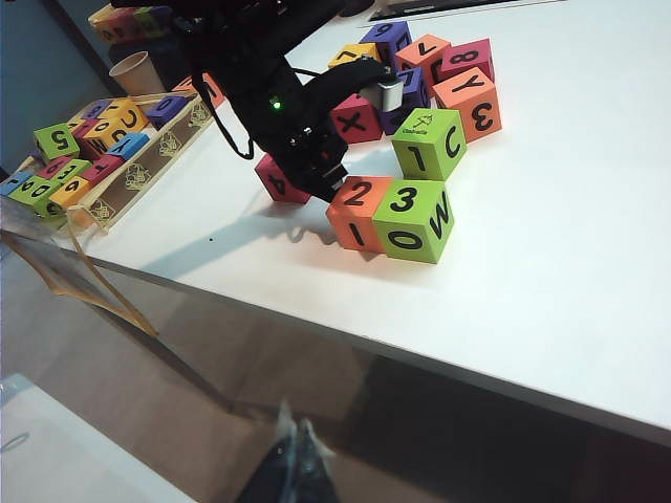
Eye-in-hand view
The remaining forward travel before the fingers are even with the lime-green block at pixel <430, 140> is 38 cm.
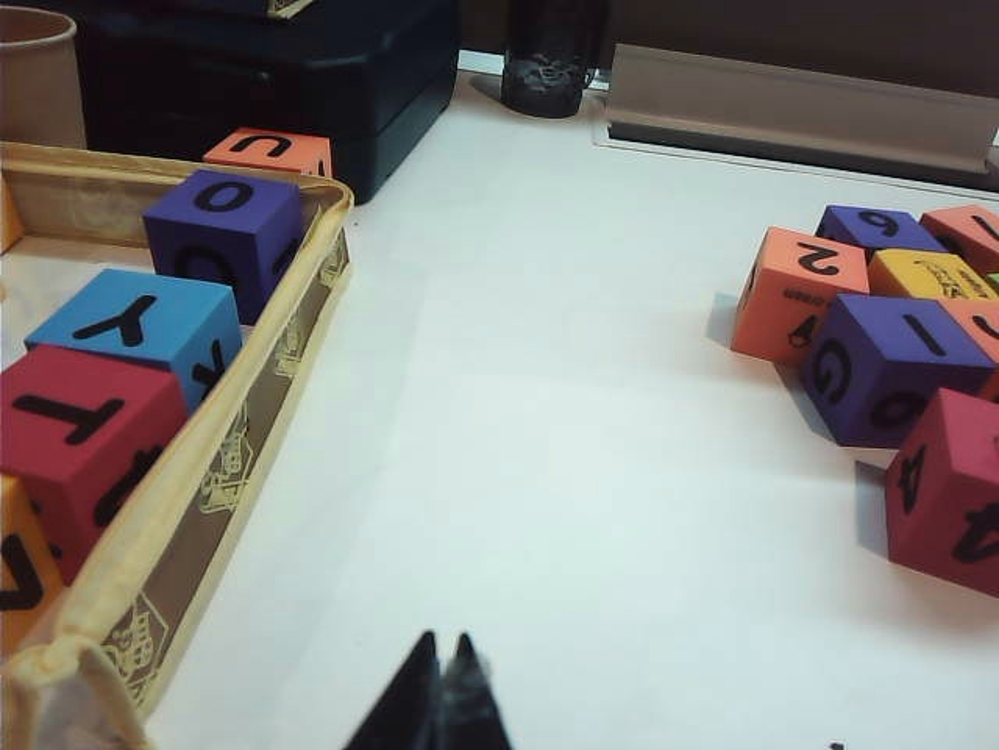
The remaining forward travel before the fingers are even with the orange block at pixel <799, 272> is 26 cm.
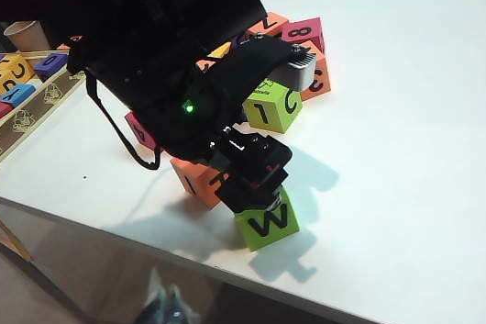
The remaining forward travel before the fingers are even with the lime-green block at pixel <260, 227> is 22 cm.
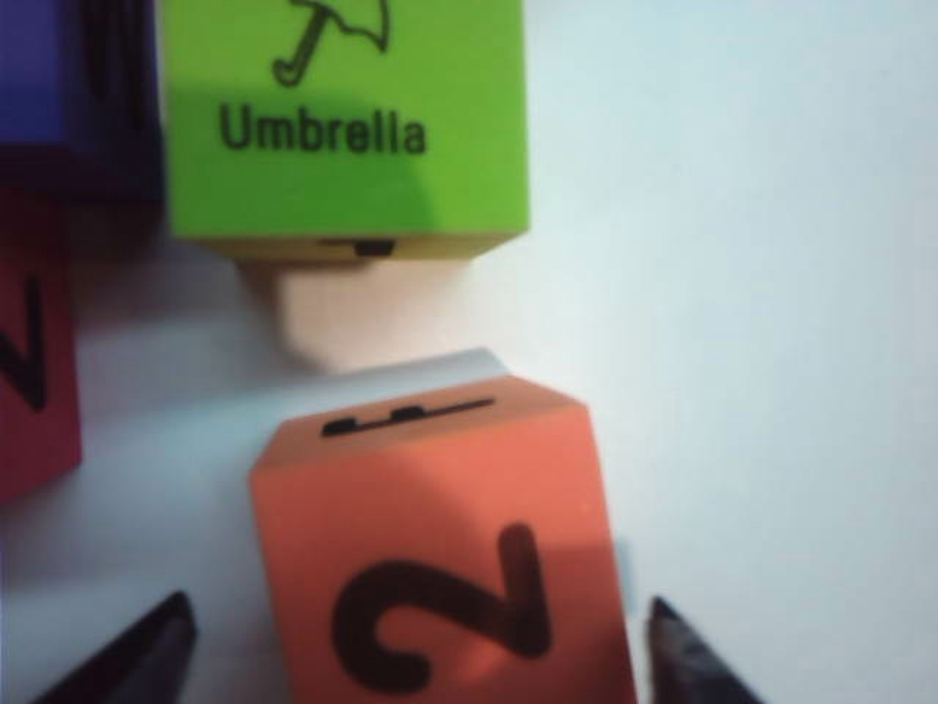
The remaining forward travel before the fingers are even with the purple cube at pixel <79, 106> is 3 cm.
